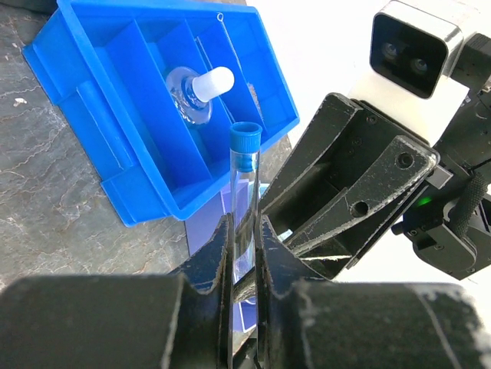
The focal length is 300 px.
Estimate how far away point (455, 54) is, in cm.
13.6
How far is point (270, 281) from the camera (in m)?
0.07
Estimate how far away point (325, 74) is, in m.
0.64
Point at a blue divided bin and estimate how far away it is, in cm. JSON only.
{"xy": [116, 59], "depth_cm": 32.6}
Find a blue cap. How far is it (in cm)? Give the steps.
Position in the image: (244, 132)
Edge pixels: (230, 137), (260, 137)
Span in the image = 260 - 230 = 30 px
Physical span ≈ 1.2 cm
Depth = focal length * physical span / span in the image = 300 * 1.2 / 30 = 12.0 cm
